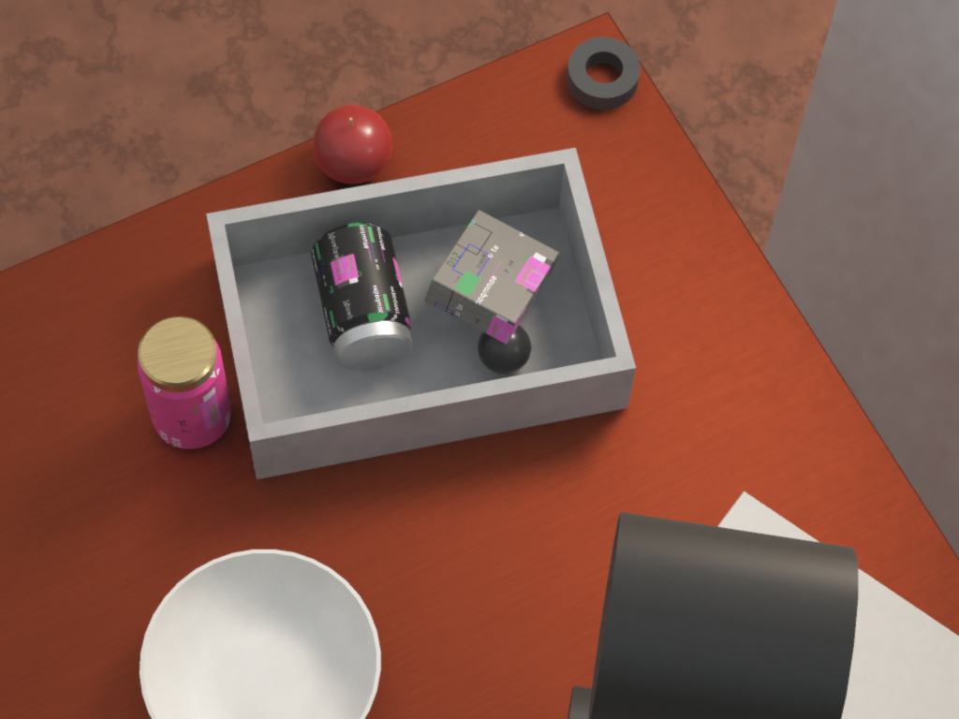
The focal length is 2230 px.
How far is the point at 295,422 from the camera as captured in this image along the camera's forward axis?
1685mm

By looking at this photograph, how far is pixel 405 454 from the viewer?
175.7 cm

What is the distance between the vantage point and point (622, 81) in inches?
74.27

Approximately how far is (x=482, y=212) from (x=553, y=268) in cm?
7.3

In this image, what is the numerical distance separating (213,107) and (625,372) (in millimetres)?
1171

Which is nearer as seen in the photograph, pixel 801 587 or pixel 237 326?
pixel 801 587

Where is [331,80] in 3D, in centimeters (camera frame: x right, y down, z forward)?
(-18.5, -34.8, 277.0)

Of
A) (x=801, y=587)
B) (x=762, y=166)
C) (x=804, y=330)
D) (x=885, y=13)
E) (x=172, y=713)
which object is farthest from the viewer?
(x=762, y=166)

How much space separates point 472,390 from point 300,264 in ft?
0.702

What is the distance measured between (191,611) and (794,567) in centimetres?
82.2

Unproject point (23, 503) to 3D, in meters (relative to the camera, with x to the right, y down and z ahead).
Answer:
(-0.354, 0.112, 1.732)

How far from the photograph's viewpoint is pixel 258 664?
5.501 feet

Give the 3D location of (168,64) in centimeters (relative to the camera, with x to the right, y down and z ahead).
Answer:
(-38.8, -36.8, 277.5)

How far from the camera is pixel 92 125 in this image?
2735mm

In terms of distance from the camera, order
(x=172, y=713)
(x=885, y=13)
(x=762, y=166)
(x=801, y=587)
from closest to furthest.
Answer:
(x=801, y=587) < (x=172, y=713) < (x=885, y=13) < (x=762, y=166)

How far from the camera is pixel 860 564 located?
1726 mm

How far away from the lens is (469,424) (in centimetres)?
173.9

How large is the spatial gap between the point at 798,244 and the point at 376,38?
625 millimetres

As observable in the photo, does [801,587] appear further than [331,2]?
No

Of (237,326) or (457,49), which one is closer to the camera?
(237,326)

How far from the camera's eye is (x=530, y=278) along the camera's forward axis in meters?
1.753

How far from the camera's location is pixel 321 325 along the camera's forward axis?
180.0 cm

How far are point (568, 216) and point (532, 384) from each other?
0.180 meters
